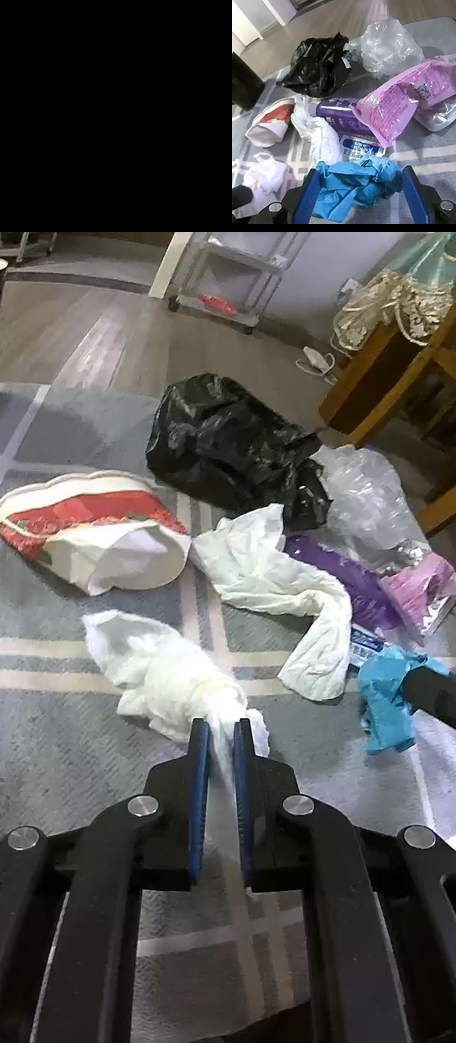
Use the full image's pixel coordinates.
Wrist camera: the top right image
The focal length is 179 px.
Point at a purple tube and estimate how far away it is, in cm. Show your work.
Position in the image: (338, 112)
Endpoints: (344, 134), (352, 98)
Size in pixels = √((352 − 344)² + (134 − 98)²) = 37 px
Physical size ≈ 3.7 cm
Depth = focal length × physical size ÷ size in pixels = 179 × 3.7 ÷ 37 = 17.9 cm
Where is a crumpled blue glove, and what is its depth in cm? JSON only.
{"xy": [358, 185], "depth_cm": 12.2}
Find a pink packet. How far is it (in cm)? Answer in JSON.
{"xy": [390, 104], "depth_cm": 13.8}
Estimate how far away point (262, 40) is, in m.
1.782
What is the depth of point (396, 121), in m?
0.140
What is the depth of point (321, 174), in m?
0.118
